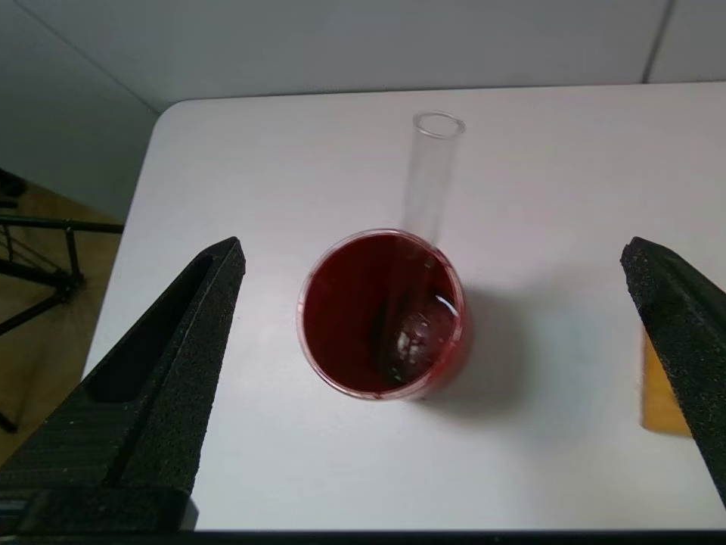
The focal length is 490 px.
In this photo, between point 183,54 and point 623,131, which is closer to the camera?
point 623,131

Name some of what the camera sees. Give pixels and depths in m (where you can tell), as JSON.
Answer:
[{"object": "empty tube", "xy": [431, 178]}, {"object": "red cup", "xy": [380, 314], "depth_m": 0.321}]

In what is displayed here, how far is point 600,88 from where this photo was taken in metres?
0.322

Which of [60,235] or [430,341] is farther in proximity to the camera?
[60,235]

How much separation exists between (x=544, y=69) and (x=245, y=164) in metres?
0.237

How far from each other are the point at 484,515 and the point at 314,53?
0.320 meters

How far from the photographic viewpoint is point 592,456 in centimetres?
26.8

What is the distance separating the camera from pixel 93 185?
77.2 cm

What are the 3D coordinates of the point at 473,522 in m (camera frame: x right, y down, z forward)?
(0.064, 0.144, 0.277)

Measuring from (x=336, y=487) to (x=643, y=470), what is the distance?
0.180 m

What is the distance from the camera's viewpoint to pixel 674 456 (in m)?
0.255

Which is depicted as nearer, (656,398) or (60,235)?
(656,398)

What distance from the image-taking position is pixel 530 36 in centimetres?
29.1

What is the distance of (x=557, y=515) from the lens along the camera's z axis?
0.265m

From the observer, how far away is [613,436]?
26.7 centimetres

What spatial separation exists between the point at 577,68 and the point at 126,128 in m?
0.441

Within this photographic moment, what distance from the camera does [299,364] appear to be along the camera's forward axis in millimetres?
338

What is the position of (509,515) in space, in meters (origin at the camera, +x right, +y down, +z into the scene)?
(0.084, 0.138, 0.273)
